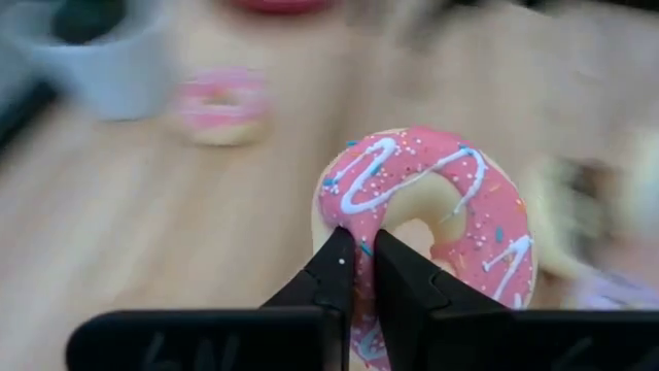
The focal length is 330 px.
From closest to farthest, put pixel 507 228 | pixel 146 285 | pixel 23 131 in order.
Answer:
1. pixel 507 228
2. pixel 146 285
3. pixel 23 131

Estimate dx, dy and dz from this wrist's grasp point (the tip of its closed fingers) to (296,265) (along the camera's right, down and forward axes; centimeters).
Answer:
(-3.7, 3.7, 13.6)

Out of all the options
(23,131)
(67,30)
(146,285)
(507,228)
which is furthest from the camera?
(23,131)

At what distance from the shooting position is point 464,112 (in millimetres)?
335

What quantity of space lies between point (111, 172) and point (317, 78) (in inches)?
8.27

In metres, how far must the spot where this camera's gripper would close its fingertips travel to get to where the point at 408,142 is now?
0.04

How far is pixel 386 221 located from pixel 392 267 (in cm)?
3.1

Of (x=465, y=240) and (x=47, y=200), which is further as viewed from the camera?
(x=47, y=200)

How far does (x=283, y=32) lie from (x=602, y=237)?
37.2 centimetres

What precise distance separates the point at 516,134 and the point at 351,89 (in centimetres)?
16.9

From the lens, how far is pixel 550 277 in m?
0.25

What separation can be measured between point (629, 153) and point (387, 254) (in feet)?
1.20

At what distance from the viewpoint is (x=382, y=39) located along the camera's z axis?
38.9cm

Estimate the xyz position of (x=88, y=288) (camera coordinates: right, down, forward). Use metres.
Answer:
(-0.169, 0.068, 0.228)

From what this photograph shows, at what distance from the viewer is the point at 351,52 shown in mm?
374

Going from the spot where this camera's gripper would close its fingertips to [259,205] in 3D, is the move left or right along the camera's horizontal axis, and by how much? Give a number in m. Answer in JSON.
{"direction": "left", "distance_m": 0.068}

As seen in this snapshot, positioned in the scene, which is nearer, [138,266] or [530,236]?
[530,236]

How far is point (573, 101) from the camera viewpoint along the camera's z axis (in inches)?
13.93

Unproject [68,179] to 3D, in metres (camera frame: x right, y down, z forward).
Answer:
(-0.216, -0.008, 0.271)

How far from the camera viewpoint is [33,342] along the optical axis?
0.21 meters

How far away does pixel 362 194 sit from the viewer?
10.9 centimetres

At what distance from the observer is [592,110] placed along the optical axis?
1.145 ft

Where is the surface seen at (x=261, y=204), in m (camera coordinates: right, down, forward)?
(-0.057, 0.013, 0.270)

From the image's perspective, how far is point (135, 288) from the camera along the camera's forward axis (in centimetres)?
23.0

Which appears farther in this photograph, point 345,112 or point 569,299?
point 345,112

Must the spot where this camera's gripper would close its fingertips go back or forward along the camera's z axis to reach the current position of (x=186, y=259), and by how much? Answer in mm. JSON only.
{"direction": "forward", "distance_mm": 133}

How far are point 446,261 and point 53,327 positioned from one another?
25.2 cm
